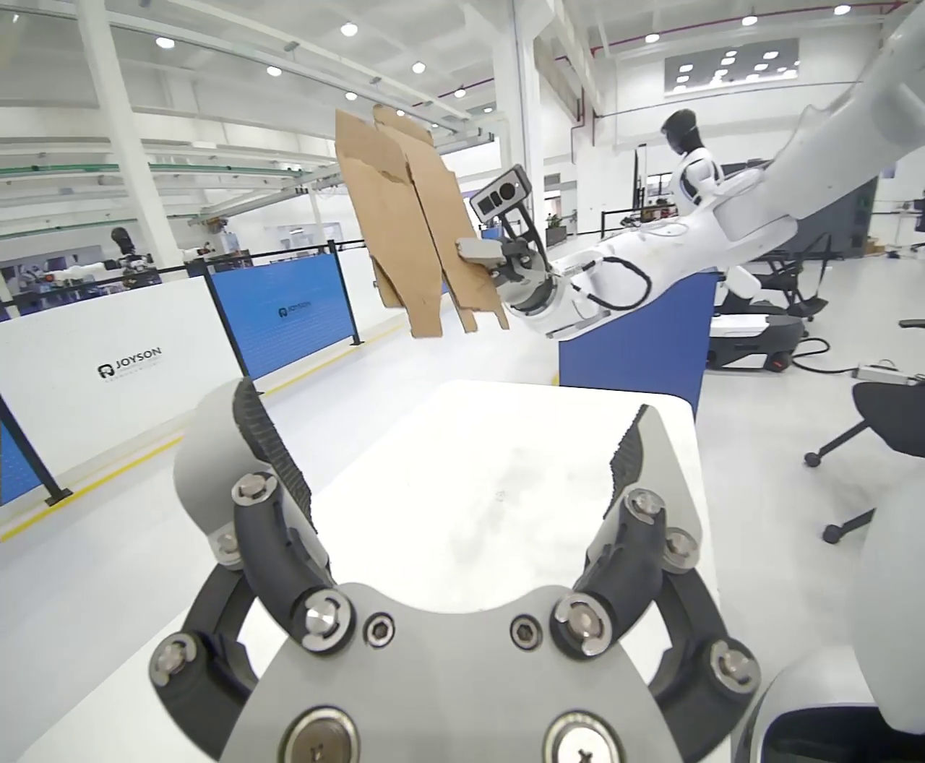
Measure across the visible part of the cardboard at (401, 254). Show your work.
True size ≈ 17.1 cm
Endpoints: (358, 118), (428, 336)
Size in pixels = √((428 − 358)² + (336 − 118)²) = 229 px
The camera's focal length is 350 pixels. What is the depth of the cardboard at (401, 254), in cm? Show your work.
Distance = focal length × true size ÷ size in pixels = 350 × 17.1 ÷ 229 = 26.1 cm
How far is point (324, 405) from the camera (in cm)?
269.6
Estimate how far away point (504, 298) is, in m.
0.387
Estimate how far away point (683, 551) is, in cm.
7.7
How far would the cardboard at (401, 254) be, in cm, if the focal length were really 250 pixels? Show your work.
Distance = focal length × true size ÷ size in pixels = 250 × 17.1 ÷ 229 = 18.7 cm
